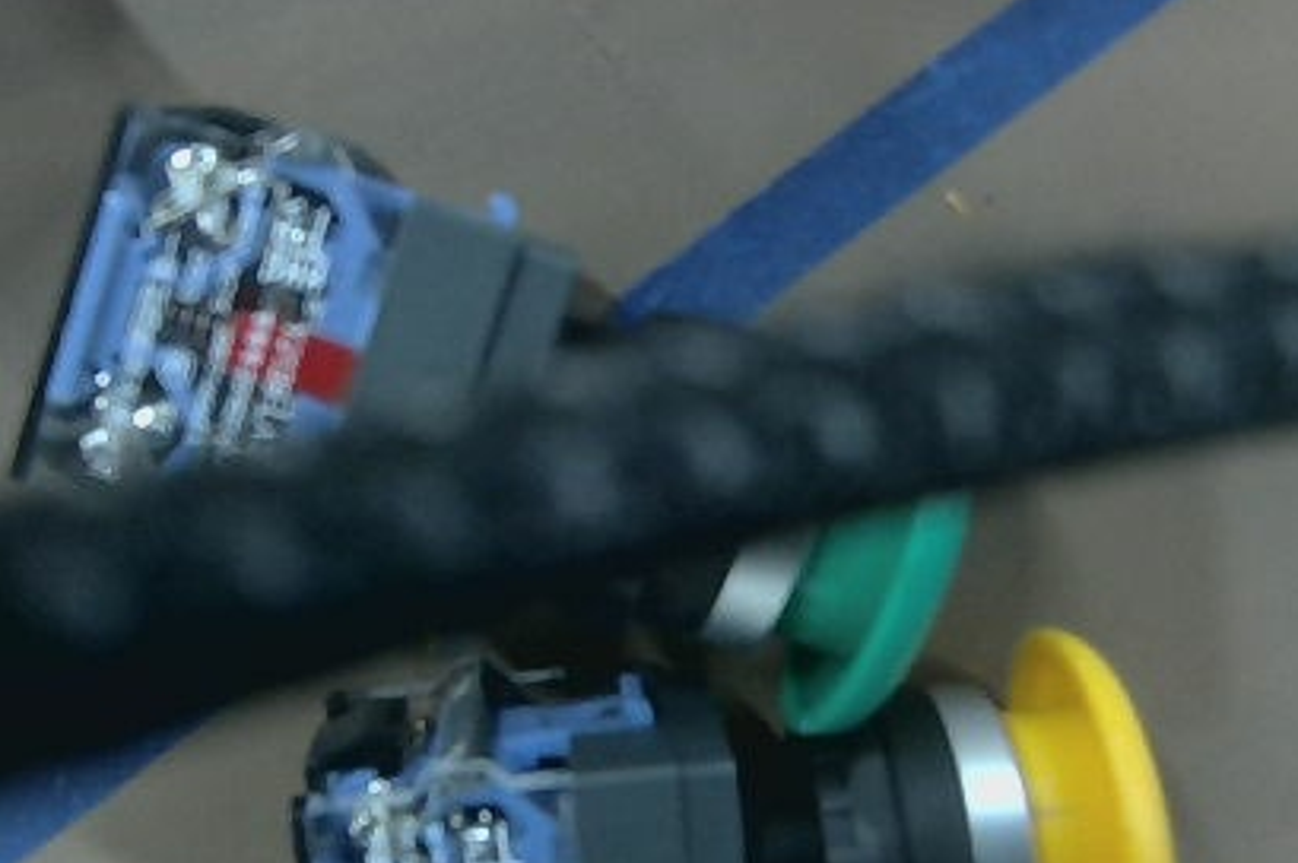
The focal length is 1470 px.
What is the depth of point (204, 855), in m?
0.16
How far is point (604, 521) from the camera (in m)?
0.14
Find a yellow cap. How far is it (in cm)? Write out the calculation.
Position in the image: (1083, 747)
Opposite edges: (1035, 845), (1169, 822)
Span in pixels = sqrt((1169 - 1035)**2 + (845 - 822)**2) = 136 px
Physical span ~ 1.2 cm
Distance = focal length * physical span / span in pixels = 1470 * 1.2 / 136 = 13.0 cm
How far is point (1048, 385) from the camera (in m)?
0.16
